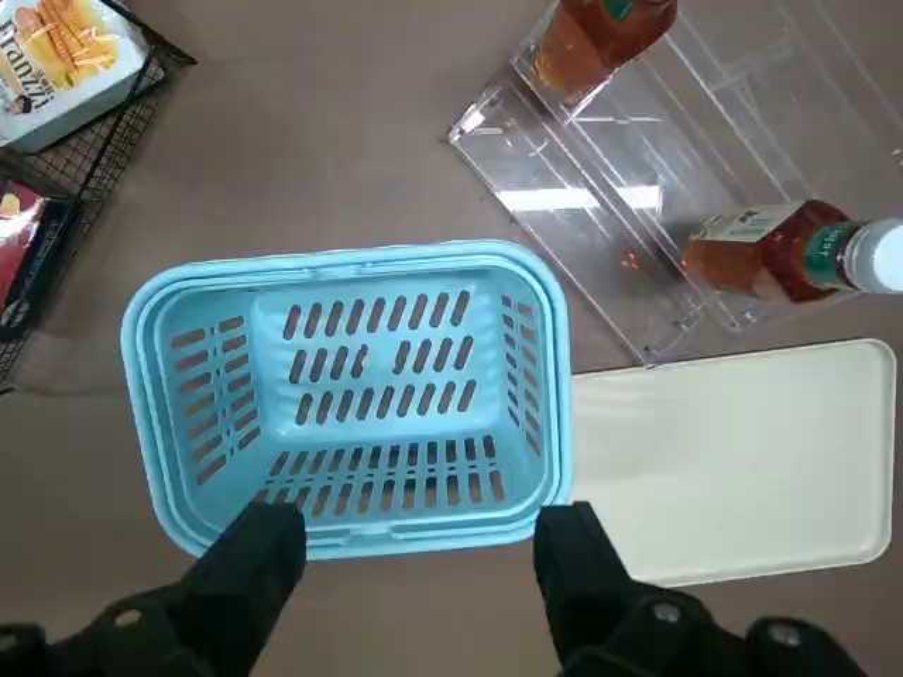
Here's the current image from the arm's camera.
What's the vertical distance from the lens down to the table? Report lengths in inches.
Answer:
22.2 inches.
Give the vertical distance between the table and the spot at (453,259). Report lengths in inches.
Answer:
6.9 inches.
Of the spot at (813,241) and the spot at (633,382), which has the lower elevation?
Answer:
The spot at (633,382).
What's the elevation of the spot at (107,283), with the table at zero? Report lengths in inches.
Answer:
0.0 inches.
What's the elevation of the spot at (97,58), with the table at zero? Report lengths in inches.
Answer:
2.1 inches.
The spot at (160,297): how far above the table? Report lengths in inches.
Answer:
7.0 inches.
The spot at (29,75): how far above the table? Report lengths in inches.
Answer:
1.9 inches.
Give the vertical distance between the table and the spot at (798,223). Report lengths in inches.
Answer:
8.1 inches.
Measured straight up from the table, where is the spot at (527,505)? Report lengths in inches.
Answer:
6.5 inches.
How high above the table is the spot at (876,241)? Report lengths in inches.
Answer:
10.7 inches.
